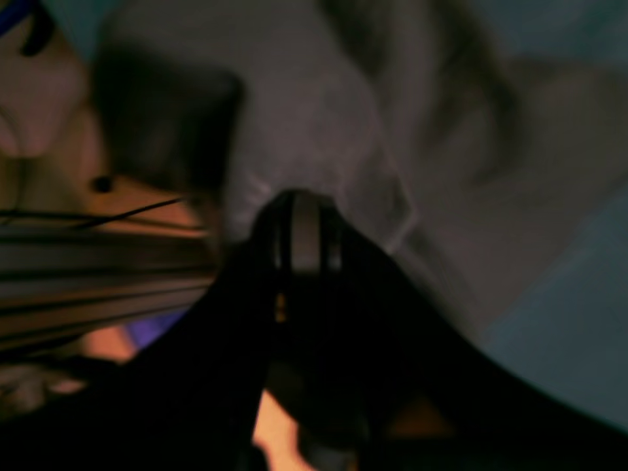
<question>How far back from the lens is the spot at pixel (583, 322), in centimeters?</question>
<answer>15.3 cm</answer>
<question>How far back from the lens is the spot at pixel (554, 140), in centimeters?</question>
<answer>16.3 cm</answer>
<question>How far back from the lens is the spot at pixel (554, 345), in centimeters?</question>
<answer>15.6 cm</answer>
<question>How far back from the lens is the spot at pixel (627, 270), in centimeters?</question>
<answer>14.9 cm</answer>
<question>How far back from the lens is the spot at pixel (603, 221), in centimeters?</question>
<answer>15.3 cm</answer>
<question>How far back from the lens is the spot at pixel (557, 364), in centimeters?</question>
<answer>15.5 cm</answer>
